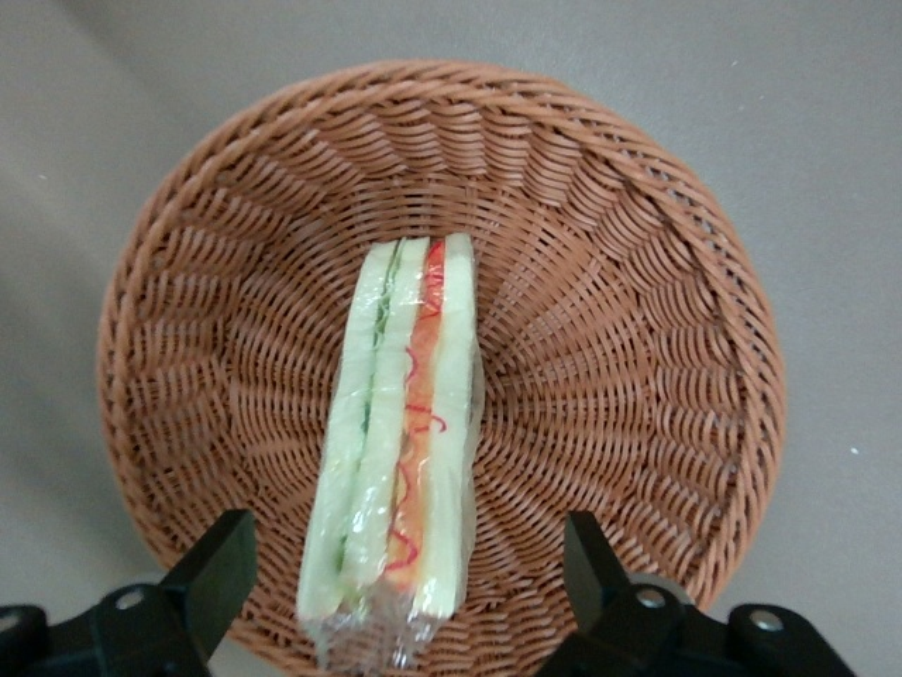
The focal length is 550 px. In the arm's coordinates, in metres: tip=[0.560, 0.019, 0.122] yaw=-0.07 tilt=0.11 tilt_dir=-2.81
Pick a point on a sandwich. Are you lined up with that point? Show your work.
Sandwich: pixel (402, 452)
Where the gripper would land: (421, 497)
Offset right in the image ~ -0.008 m
Offset up in the image ~ 0.011 m
Image right, in the arm's axes = (cos(yaw), sin(yaw)) = (cos(-0.07), sin(-0.07)) = (0.998, -0.070)
Image up, in the arm's axes = (-sin(yaw), cos(yaw)) = (0.070, 0.998)
Move = offset right * image right + offset up * image up = -0.008 * (0.998, -0.070) + 0.011 * (0.070, 0.998) = (-0.007, 0.012) m
Goal = tip + move = (0.560, 0.019) + (-0.007, 0.012) = (0.553, 0.031) m
Length of the move = sqrt((-0.007)**2 + 0.012**2) = 0.014 m
Lined up (within 0.02 m)? 0.014 < 0.02, so yes
